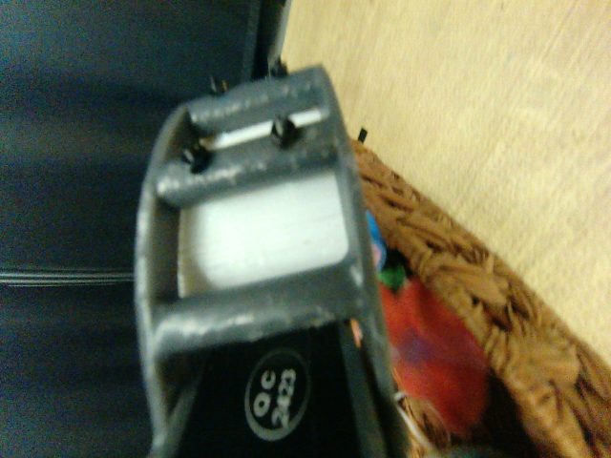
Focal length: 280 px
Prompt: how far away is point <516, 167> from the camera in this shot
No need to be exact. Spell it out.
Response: Fourteen centimetres

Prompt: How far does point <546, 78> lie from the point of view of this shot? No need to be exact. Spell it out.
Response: Thirteen centimetres

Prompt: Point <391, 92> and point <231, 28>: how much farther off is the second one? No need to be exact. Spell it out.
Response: Twenty-three centimetres

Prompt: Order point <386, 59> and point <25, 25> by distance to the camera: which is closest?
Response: Point <386, 59>

